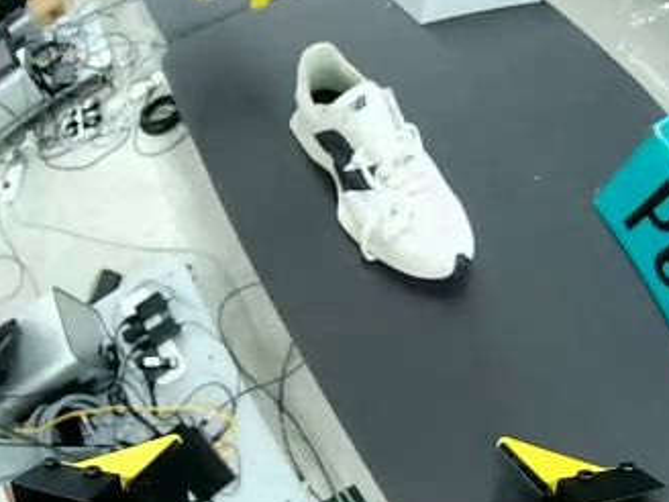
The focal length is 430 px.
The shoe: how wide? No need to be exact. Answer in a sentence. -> I'd say 105 mm.
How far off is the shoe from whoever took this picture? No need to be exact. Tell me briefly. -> Maybe 412 mm.
